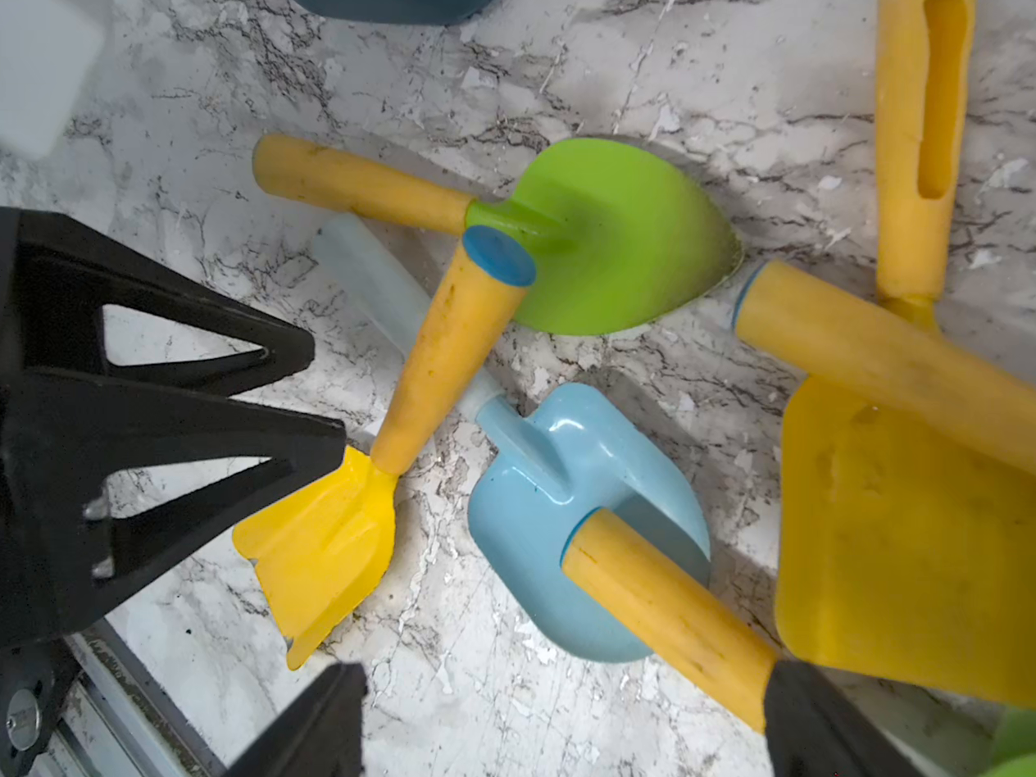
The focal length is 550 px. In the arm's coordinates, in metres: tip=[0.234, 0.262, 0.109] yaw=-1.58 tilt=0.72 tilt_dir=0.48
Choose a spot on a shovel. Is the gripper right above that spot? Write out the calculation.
Shovel: pixel (627, 238)
Where the gripper would land: (651, 609)
Gap right in the picture ~ -0.012 m
Gap up in the picture ~ 0.120 m
Picture right, in the arm's axes = (cos(yaw), sin(yaw)) = (cos(-1.58), sin(-1.58)) = (-0.009, -1.000)
Picture up, in the arm's axes = (-sin(yaw), cos(yaw)) = (1.000, -0.009)
Move = gap right * picture right + gap up * picture up = -0.012 * (-0.009, -1.000) + 0.120 * (1.000, -0.009) = (0.120, 0.011) m
Target = tip + move = (0.234, 0.262) + (0.120, 0.011) = (0.354, 0.273) m
Distance to move = sqrt(0.120**2 + 0.011**2) = 0.121 m
Lined up (within 0.02 m)? 0.121 >= 0.02, so no
